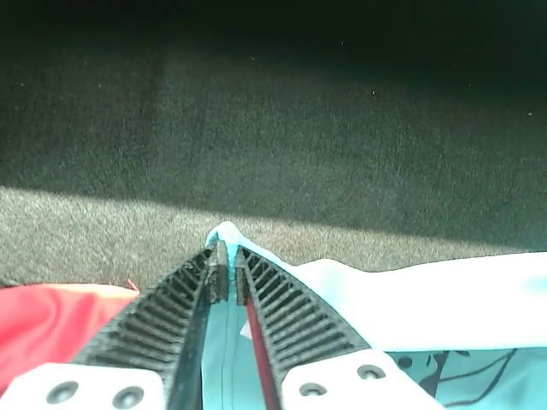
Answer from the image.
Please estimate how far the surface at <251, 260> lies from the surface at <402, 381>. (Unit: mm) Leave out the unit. 58
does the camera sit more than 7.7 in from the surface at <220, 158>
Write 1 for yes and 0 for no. 1
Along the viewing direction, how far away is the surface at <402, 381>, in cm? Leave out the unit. 7.4
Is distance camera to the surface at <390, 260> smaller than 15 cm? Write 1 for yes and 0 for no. 0
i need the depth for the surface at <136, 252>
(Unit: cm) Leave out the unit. 27.7
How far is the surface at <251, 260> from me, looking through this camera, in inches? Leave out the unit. 4.8
